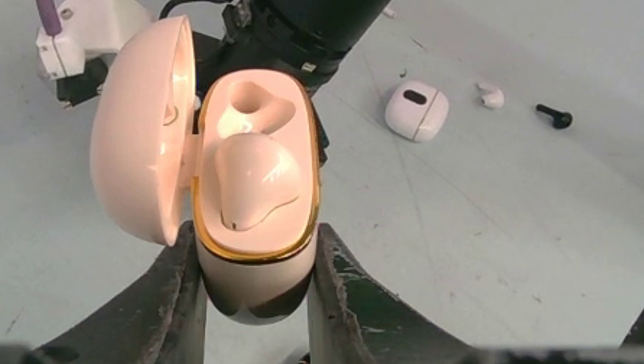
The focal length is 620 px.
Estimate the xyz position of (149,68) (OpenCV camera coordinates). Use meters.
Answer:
(-0.031, -0.020, 0.107)

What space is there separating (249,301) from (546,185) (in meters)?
0.43

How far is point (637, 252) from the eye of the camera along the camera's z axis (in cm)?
48.0

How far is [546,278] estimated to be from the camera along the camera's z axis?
0.45m

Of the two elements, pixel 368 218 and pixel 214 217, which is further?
pixel 368 218

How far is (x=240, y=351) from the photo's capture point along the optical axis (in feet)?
1.20

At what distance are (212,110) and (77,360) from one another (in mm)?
61

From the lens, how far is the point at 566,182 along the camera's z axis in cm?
50.7

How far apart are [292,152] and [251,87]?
0.073ft

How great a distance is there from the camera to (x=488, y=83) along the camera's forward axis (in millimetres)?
559

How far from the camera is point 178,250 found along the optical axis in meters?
0.12

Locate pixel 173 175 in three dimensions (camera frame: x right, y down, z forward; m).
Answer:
(-0.025, -0.001, 0.104)

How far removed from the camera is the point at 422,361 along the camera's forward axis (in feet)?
0.24

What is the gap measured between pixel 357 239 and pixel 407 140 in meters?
0.11

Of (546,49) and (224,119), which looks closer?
(224,119)

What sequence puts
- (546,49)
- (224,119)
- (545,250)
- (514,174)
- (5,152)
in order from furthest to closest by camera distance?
(546,49)
(514,174)
(545,250)
(5,152)
(224,119)

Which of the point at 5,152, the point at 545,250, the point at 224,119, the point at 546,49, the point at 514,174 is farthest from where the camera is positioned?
the point at 546,49

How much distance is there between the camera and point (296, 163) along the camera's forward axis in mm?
110

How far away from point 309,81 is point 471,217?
0.21 metres

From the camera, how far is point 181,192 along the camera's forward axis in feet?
0.35

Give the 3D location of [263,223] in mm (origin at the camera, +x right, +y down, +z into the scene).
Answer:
(-10, 7, 105)

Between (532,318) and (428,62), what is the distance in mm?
240

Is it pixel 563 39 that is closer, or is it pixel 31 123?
pixel 31 123
